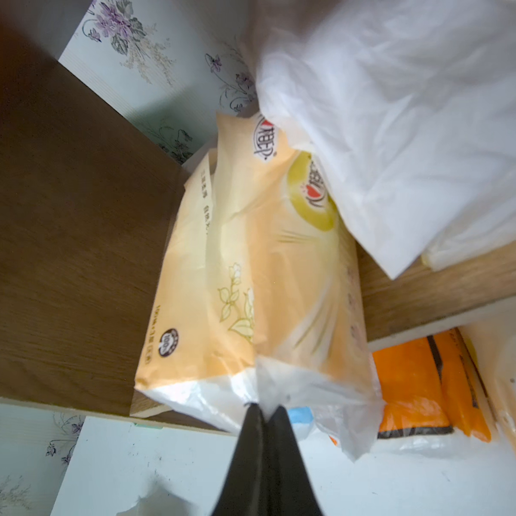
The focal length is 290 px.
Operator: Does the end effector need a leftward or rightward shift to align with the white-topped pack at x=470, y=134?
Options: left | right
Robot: right
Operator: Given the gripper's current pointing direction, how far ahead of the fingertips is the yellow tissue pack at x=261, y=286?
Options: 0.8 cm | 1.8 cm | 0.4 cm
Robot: 1.8 cm
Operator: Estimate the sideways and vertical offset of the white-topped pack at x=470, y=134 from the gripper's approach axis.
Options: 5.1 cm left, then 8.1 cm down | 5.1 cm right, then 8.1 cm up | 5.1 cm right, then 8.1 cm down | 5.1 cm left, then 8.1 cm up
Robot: 5.1 cm right, then 8.1 cm up
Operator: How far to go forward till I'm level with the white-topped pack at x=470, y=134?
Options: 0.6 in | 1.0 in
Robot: 0.6 in
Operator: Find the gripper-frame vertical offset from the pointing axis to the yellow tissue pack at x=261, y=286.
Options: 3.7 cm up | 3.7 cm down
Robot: 3.7 cm up
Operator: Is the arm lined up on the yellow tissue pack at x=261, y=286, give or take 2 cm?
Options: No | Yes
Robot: No
